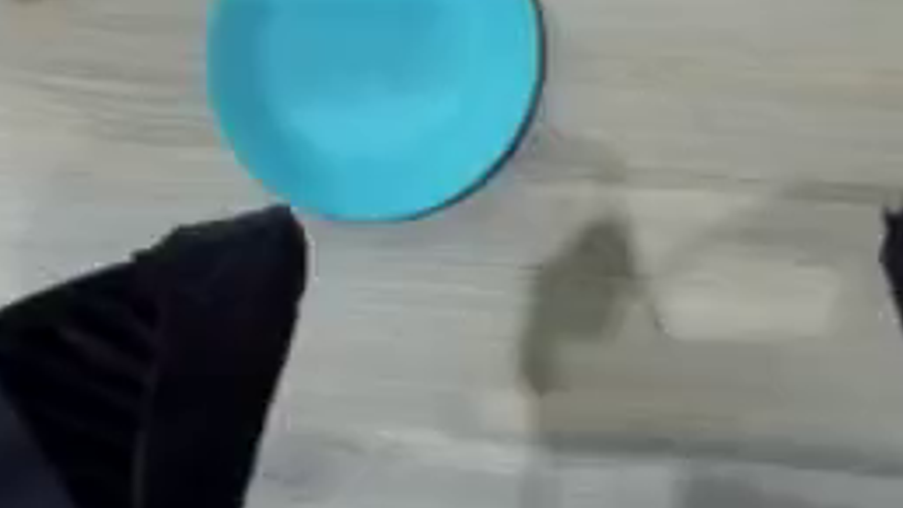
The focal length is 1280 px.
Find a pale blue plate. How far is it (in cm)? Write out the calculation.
Pixel: (372, 40)
Edge pixels: (208, 54), (540, 54)
Apparent size = 540 - 208 = 332 px
True size ≈ 11.4 cm
Distance = focal length · true size / apparent size = 1280 · 11.4 / 332 = 44.0 cm
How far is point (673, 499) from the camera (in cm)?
41.9
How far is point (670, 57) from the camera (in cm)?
43.3
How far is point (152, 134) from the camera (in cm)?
44.3
